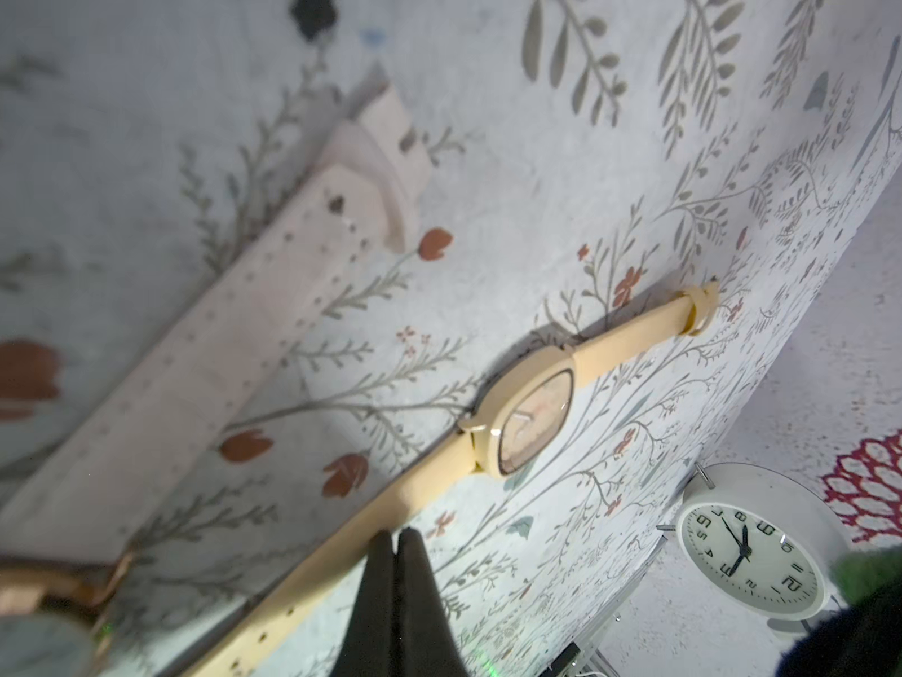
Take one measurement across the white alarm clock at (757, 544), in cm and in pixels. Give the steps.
Physical span ~ 12.3 cm
Opposite edges: (732, 597), (790, 479)
Span in the image = sqrt((790 - 732)**2 + (597 - 479)**2) = 131 px
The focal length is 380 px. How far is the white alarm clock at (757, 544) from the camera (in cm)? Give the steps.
Distance = focal length * physical span / span in the image = 380 * 12.3 / 131 = 35.7 cm
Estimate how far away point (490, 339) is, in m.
0.087
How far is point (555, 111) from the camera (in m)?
0.068
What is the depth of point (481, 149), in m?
0.062
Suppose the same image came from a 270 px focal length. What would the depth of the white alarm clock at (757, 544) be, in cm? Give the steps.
Distance = focal length * physical span / span in the image = 270 * 12.3 / 131 = 25.4 cm
